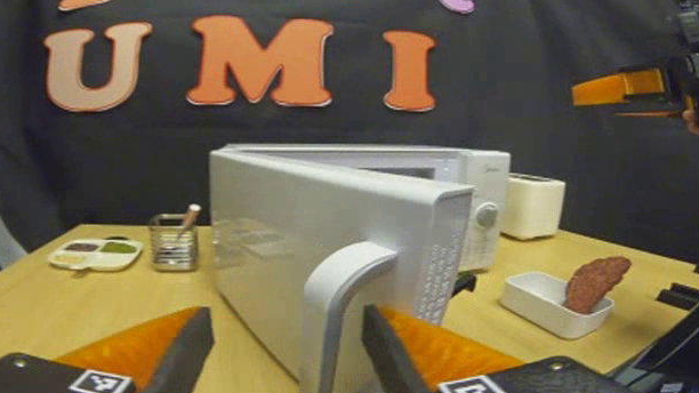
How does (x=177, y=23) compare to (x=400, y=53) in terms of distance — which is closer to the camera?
(x=177, y=23)

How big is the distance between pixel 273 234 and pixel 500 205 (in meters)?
0.34

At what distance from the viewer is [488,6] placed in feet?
3.51

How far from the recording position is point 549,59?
111.8 centimetres

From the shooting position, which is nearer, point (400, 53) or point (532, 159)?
point (400, 53)

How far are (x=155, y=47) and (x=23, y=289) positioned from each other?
75.6 centimetres

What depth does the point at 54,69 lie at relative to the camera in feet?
2.39

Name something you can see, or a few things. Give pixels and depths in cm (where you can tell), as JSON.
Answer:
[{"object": "white microwave", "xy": [468, 169], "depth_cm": 46.5}, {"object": "wooden table", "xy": [34, 313], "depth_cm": 31.8}, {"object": "small divided dish", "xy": [97, 254], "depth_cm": 55.1}, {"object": "mesh utensil holder", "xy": [173, 240]}, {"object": "white tray", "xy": [536, 299]}]

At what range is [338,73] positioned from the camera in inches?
36.48

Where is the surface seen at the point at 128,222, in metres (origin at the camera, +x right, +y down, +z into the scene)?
(-0.591, 0.090, 0.855)

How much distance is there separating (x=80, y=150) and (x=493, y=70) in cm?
128.0

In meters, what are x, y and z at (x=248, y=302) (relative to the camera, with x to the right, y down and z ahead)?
(-0.104, 0.130, 0.366)

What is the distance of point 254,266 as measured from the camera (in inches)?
13.29

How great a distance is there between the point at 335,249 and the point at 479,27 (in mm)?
1161

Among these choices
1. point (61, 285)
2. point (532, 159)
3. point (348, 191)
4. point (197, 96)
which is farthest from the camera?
point (532, 159)

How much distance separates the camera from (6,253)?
79.2cm

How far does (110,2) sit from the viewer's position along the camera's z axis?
754 mm

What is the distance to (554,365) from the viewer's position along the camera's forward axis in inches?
3.32
